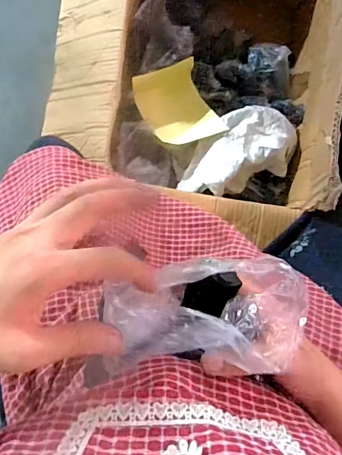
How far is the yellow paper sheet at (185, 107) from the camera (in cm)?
80.1
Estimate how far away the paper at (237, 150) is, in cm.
80.3
